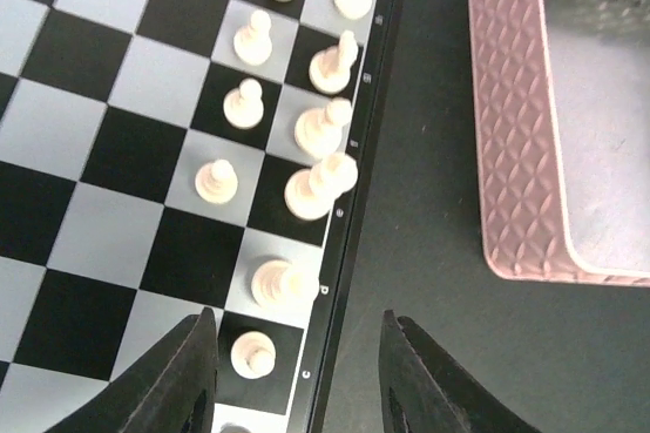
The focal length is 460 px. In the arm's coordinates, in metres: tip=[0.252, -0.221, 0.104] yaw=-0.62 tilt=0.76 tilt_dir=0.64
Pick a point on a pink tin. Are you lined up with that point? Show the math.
Pink tin: pixel (570, 1)
Where the gripper would land if lowered vertically: (241, 326)
Gap right in the picture ≈ 0.188 m
Gap up in the picture ≈ 0.182 m
Picture right, in the arm's axes = (cos(yaw), sin(yaw)) = (cos(-0.62), sin(-0.62)) = (0.814, -0.581)
Picture up, in the arm's axes = (-sin(yaw), cos(yaw)) = (0.581, 0.814)
Move = gap right * picture right + gap up * picture up = 0.188 * (0.814, -0.581) + 0.182 * (0.581, 0.814) = (0.259, 0.039) m
New position = tip + move = (0.252, -0.221) + (0.259, 0.039) = (0.511, -0.182) m
Length of the move = sqrt(0.259^2 + 0.039^2) = 0.262 m
Lined up (within 0.02 m)? 0.262 >= 0.02, so no
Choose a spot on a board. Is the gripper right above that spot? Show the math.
Board: pixel (80, 19)
Where the gripper would land if lowered vertically: (241, 326)
Gap right in the picture ≈ -0.068 m
Gap up in the picture ≈ 0.115 m
Picture right, in the arm's axes = (cos(yaw), sin(yaw)) = (cos(-0.62), sin(-0.62)) = (0.814, -0.581)
Picture up, in the arm's axes = (-sin(yaw), cos(yaw)) = (0.581, 0.814)
Move = gap right * picture right + gap up * picture up = -0.068 * (0.814, -0.581) + 0.115 * (0.581, 0.814) = (0.011, 0.133) m
New position = tip + move = (0.252, -0.221) + (0.011, 0.133) = (0.263, -0.088) m
Length of the move = sqrt(0.011^2 + 0.133^2) = 0.133 m
Lined up (within 0.02 m)? 0.133 >= 0.02, so no
